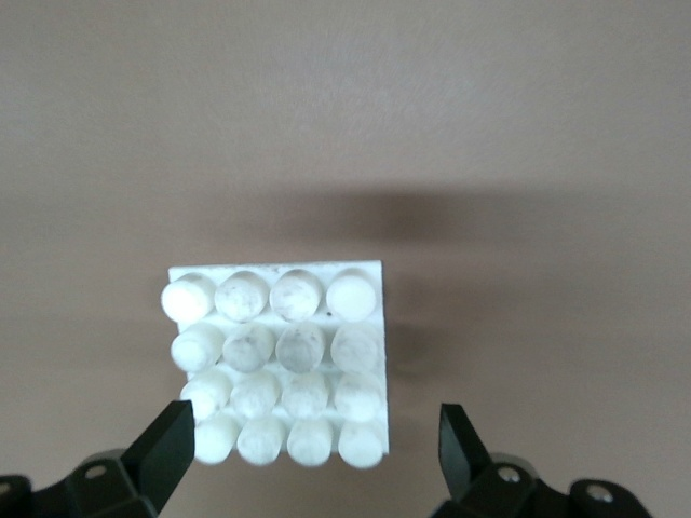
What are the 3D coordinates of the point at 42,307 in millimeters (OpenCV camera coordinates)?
(-199, 30, 269)

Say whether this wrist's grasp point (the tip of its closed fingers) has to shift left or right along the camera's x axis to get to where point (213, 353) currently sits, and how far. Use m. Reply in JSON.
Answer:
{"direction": "left", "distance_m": 0.069}

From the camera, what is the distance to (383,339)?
9.59 inches

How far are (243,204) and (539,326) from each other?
182 mm

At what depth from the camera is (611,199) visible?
0.22 metres

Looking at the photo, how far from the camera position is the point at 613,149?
0.689ft

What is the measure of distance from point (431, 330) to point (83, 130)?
232mm

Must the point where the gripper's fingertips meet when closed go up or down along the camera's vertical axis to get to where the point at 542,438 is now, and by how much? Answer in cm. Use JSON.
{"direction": "down", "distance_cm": 4.8}

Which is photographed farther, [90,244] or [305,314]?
[90,244]

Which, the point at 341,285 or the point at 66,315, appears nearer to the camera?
the point at 341,285

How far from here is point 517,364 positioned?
24.2 centimetres

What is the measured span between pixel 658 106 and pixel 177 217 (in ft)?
0.85

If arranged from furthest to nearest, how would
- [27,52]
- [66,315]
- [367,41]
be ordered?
[66,315] → [27,52] → [367,41]

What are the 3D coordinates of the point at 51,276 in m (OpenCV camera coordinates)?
(-0.189, 0.010, 0.263)

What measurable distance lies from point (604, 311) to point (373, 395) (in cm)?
13.7

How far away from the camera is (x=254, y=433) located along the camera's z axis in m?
0.26

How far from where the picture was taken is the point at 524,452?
0.837 feet

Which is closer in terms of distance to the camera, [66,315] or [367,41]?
[367,41]

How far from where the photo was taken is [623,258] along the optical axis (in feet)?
0.73

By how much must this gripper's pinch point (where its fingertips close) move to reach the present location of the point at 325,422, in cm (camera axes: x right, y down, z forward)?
(-0.3, 4.0, 9.4)

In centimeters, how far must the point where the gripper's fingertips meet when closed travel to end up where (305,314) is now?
7.6

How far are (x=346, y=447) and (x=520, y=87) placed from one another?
221 millimetres

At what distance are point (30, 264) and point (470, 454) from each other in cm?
28.2

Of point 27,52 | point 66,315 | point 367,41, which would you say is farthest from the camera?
point 66,315

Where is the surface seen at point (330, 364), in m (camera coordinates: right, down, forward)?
(-0.011, 0.063, 0.253)

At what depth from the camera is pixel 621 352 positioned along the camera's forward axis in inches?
9.20

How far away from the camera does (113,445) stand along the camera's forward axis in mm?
288
